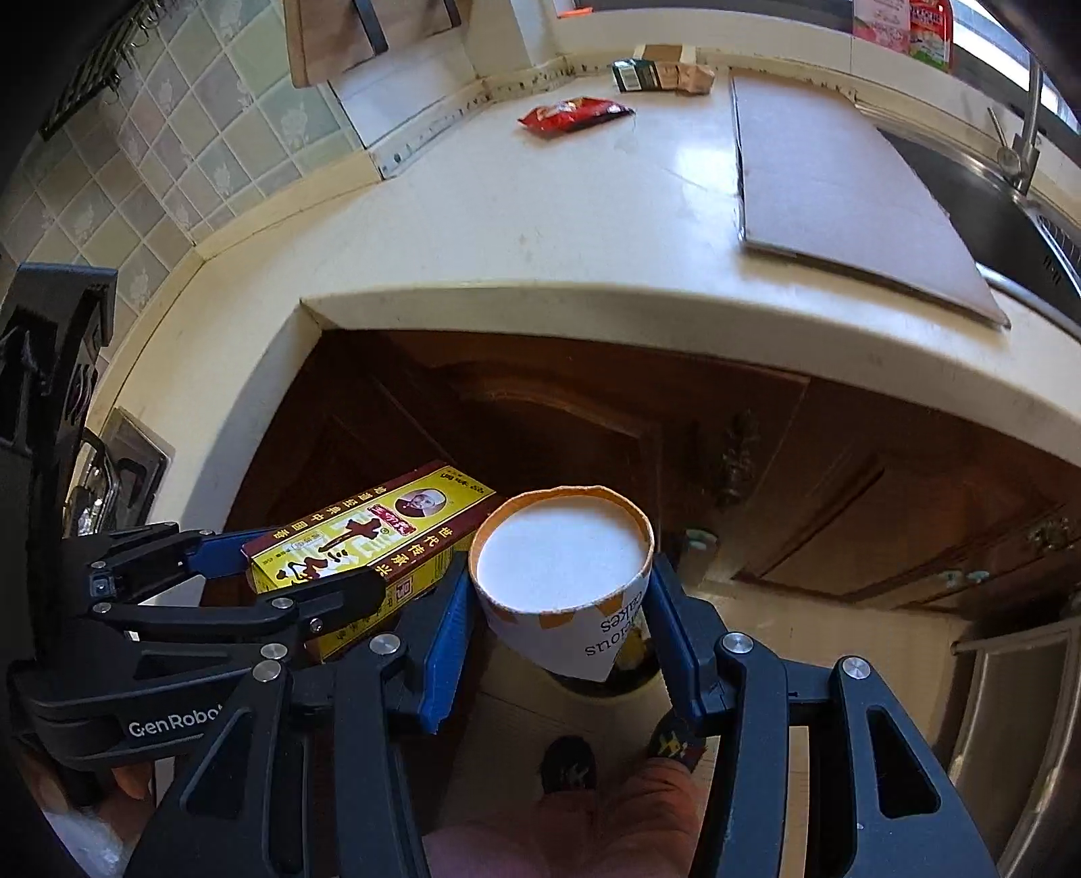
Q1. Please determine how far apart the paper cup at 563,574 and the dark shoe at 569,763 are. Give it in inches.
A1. 34.2in

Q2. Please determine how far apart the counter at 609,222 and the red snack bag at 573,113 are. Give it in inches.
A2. 8.7in

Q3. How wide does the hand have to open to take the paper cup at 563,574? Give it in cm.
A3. 5.1cm

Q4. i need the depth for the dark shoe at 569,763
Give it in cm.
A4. 72.9cm

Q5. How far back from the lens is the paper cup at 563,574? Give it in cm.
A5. 11.0cm

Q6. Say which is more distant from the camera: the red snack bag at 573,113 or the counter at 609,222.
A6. The red snack bag

